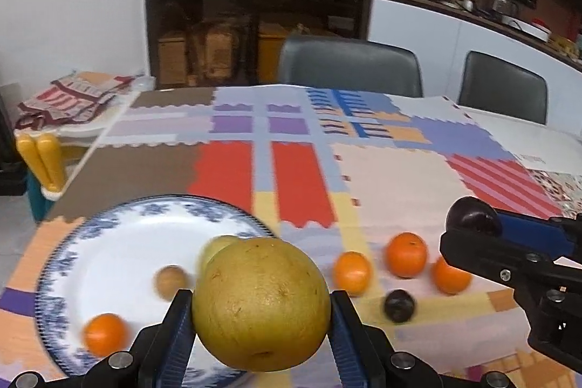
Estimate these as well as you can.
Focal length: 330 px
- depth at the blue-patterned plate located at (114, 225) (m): 0.305
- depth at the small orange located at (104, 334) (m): 0.193
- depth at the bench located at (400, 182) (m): 0.403
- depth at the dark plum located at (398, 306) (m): 0.232
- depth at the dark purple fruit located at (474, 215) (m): 0.133
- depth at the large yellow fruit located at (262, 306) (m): 0.094
